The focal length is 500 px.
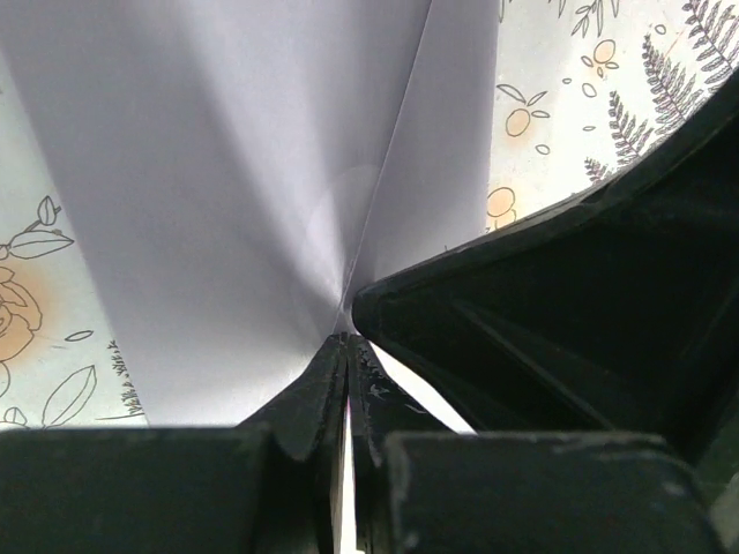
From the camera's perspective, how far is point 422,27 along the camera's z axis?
0.119 m

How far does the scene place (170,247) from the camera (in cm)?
11.6

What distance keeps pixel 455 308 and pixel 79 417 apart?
0.330ft

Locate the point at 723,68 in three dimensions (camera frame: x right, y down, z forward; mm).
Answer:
(122, -72, 174)

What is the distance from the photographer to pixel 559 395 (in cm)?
9.6

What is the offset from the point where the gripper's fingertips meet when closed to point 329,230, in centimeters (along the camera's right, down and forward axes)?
(-0.4, -3.3, -1.7)

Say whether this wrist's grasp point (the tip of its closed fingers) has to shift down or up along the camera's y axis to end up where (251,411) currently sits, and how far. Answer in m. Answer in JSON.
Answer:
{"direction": "down", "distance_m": 0.020}

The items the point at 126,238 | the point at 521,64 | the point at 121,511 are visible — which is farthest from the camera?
the point at 521,64

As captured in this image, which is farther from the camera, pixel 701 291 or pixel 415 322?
pixel 415 322

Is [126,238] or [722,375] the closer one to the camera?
[722,375]

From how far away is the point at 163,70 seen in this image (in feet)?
0.327

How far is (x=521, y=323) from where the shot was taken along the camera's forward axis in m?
0.104

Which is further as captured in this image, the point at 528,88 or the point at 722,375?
the point at 528,88

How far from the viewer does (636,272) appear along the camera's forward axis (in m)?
0.081

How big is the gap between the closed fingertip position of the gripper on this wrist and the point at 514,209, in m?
0.069

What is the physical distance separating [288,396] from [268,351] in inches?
1.95

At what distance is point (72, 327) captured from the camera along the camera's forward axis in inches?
4.54

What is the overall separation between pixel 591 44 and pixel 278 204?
10.2 centimetres

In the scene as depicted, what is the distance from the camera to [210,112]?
10.7 centimetres

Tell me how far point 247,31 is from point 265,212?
40mm

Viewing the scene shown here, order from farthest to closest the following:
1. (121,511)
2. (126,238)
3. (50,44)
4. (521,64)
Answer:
1. (521,64)
2. (126,238)
3. (50,44)
4. (121,511)

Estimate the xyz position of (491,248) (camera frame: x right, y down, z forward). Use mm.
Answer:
(24, -6, 101)

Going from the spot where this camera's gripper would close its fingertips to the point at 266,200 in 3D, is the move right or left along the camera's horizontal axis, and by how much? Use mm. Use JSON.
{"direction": "left", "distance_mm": 19}

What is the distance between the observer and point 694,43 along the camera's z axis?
162 mm

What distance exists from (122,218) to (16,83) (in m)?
0.032

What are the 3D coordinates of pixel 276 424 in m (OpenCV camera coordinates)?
(-0.015, 0.024, 0.079)
